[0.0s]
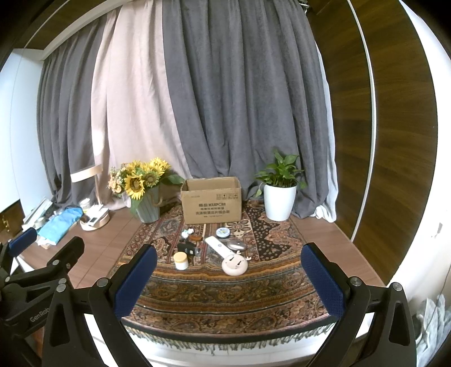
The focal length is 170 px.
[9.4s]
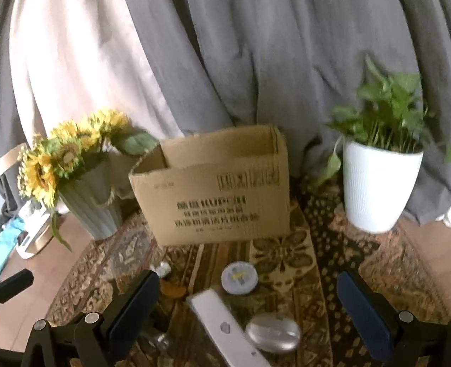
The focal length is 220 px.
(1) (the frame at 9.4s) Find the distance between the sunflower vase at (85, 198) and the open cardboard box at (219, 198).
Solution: That's roughly 27.5 centimetres.
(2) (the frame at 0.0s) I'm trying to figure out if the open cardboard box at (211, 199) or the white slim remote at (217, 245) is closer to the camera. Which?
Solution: The white slim remote, I think.
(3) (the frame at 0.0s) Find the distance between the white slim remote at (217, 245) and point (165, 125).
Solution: Just about 56.4 centimetres.
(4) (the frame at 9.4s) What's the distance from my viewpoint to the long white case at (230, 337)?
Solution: It's about 19.8 centimetres away.
